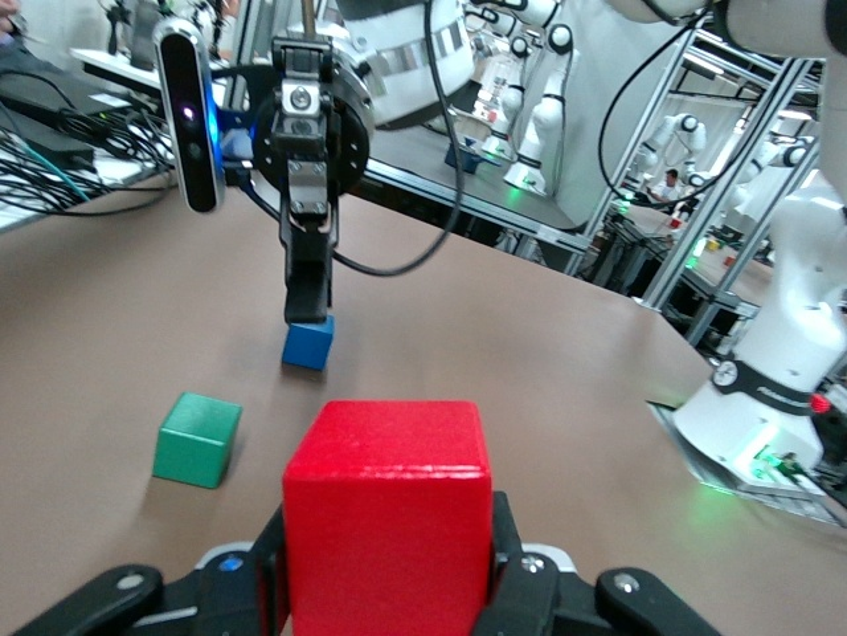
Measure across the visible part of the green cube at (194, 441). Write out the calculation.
Actual size: about 6.9 cm
Edges: (184, 483), (206, 397)
Apparent size = sqrt((206 - 184)^2 + (483 - 397)^2) = 89 px
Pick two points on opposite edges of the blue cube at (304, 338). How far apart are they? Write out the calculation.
Actual size: about 5.3 cm
Edges: (286, 334), (331, 344)
Apparent size = sqrt((331 - 286)^2 + (344 - 334)^2) = 46 px
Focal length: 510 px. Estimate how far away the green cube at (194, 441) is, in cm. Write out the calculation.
Distance from the camera = focal length * actual size / apparent size = 510 * 6.9 / 89 = 39.5 cm
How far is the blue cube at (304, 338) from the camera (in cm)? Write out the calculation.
Distance from the camera = focal length * actual size / apparent size = 510 * 5.3 / 46 = 58.8 cm
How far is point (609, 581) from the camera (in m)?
0.11
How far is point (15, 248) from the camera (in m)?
0.62
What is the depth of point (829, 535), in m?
0.71
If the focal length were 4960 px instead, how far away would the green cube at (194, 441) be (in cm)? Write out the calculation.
Distance from the camera = focal length * actual size / apparent size = 4960 * 6.9 / 89 = 384.5 cm
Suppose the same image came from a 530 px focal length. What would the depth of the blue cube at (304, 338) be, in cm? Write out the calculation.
Distance from the camera = focal length * actual size / apparent size = 530 * 5.3 / 46 = 61.1 cm
